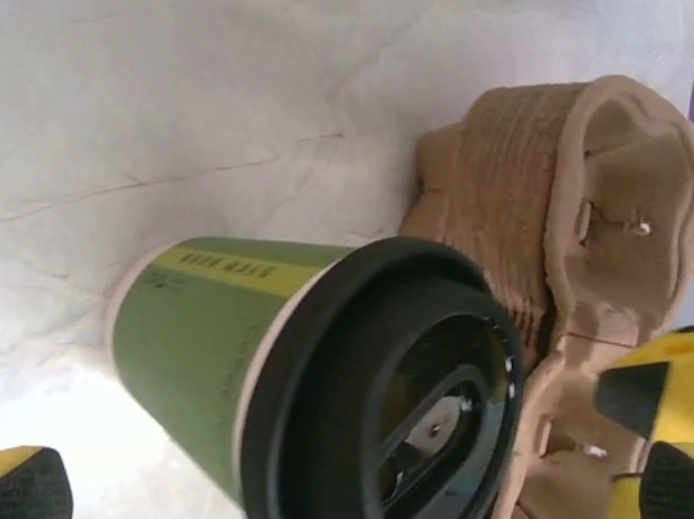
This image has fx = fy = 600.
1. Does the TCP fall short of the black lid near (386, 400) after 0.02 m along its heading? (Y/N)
Y
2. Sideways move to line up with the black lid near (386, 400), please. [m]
0.007 m to the right
